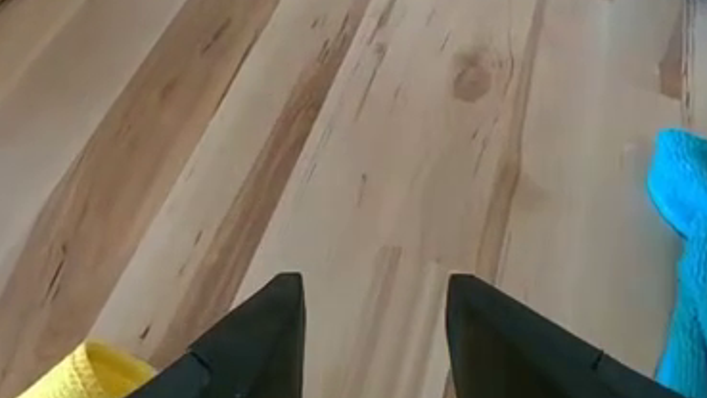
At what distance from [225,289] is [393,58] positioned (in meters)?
0.15

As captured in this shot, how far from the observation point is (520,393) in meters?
0.08

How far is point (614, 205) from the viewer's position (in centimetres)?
29.7

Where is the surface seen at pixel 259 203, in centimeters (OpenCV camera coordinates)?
(-4.1, 0.2, 26.5)

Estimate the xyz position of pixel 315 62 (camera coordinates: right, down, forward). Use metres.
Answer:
(-0.020, -0.069, 0.312)

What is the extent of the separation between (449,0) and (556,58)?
6.7 centimetres

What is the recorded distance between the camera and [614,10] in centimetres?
37.2

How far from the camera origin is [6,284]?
0.749 feet

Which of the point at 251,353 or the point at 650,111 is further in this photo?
the point at 650,111

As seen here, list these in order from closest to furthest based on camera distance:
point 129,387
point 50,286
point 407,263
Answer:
point 129,387, point 50,286, point 407,263

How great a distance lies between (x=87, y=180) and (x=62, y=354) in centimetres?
7.4

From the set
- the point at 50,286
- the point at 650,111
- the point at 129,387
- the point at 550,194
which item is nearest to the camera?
the point at 129,387

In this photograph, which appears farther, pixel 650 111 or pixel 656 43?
pixel 656 43

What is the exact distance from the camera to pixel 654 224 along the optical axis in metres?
0.30

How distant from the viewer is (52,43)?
0.29m

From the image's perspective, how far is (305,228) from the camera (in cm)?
26.3

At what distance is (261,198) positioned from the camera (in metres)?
0.27

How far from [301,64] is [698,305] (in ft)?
0.68

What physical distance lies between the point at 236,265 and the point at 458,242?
0.316ft

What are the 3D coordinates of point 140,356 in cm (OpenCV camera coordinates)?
(-7.8, 5.8, 22.4)

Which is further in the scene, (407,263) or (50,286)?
(407,263)

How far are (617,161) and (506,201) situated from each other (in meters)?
0.07

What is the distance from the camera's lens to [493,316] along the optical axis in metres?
0.09
